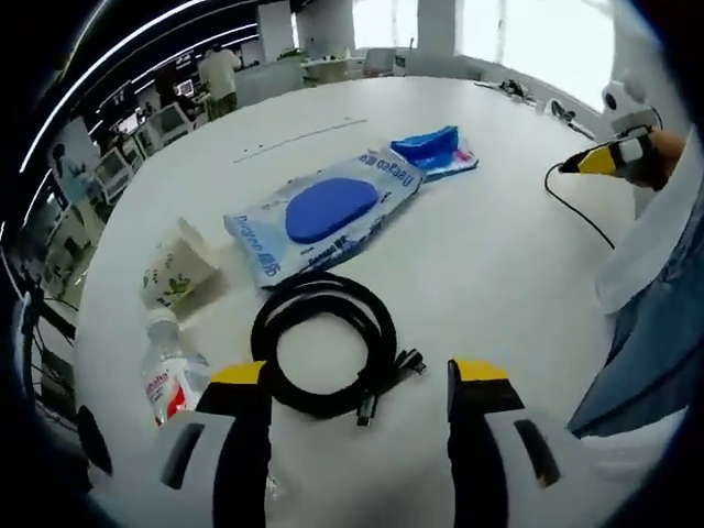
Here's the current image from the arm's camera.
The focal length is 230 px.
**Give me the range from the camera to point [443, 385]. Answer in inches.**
5.5 inches

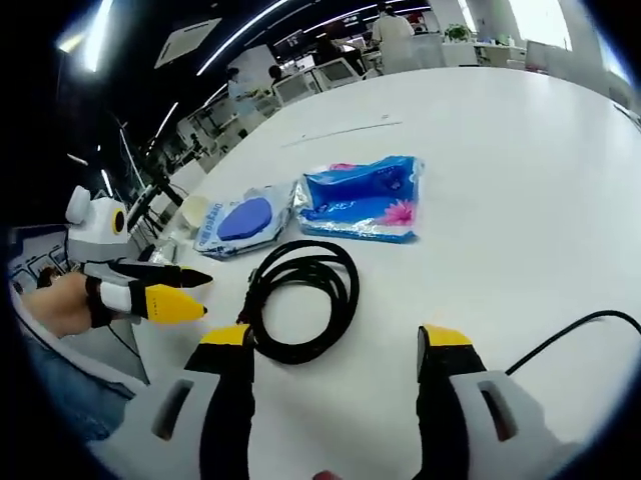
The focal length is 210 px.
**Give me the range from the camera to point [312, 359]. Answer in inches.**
5.3 inches

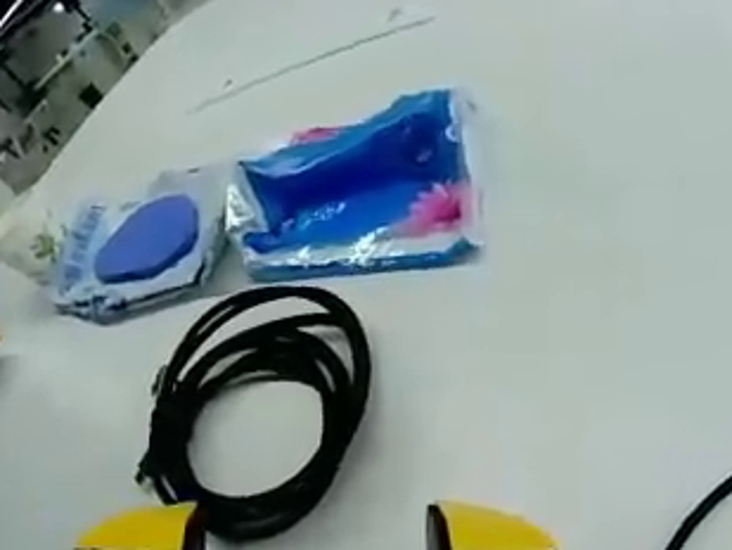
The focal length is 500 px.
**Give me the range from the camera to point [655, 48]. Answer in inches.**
9.1 inches

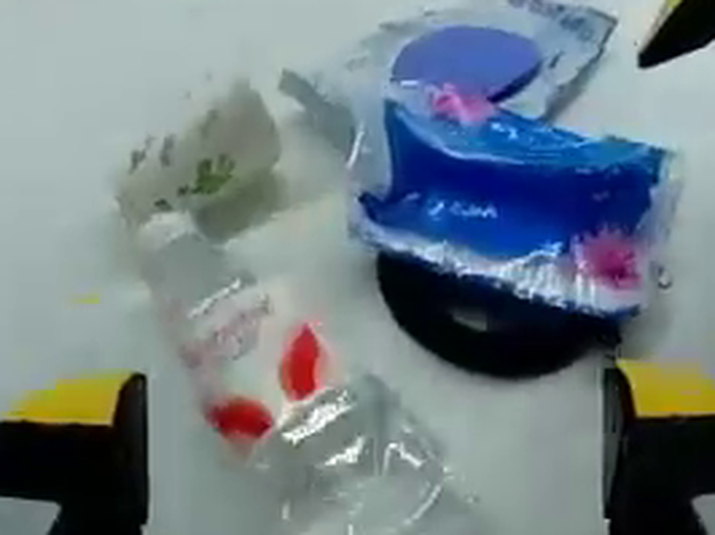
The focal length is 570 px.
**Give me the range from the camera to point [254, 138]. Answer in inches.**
10.1 inches

